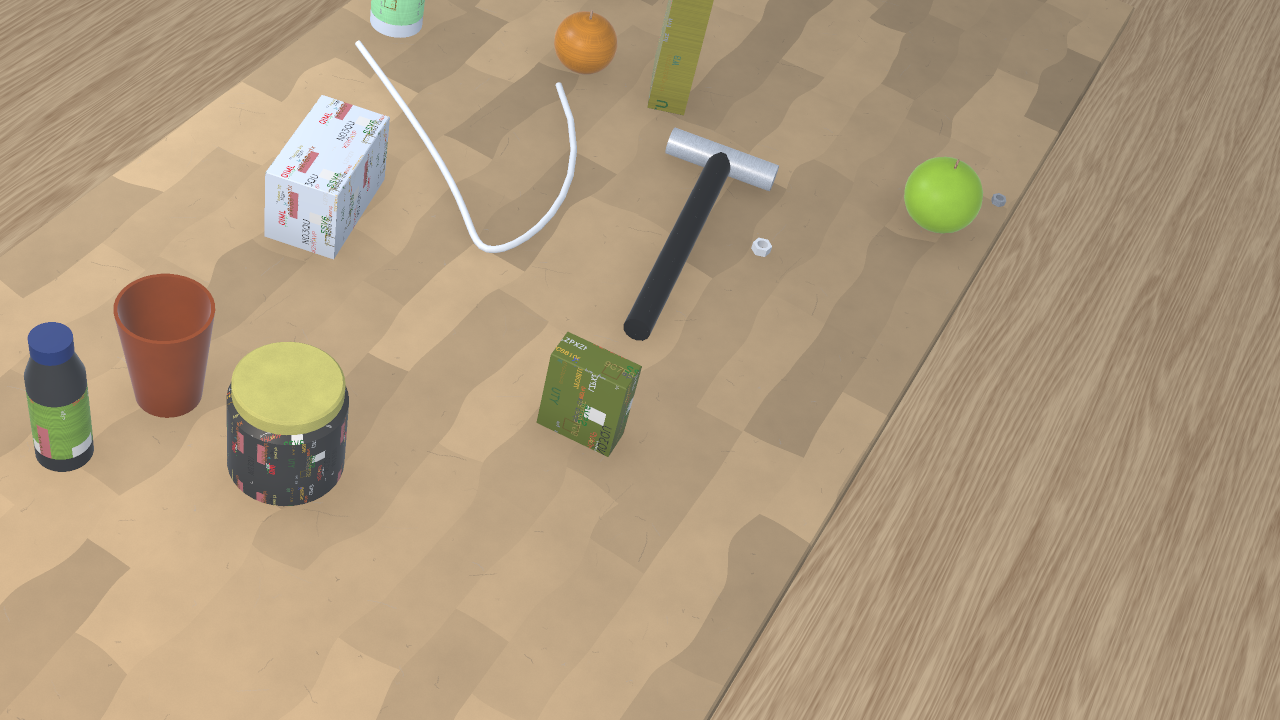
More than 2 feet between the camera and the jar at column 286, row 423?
yes
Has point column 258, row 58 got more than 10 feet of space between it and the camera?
no
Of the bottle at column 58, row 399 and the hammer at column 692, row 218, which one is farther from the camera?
the hammer
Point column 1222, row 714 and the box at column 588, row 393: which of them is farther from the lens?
point column 1222, row 714
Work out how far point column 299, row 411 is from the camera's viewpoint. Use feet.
3.7 feet
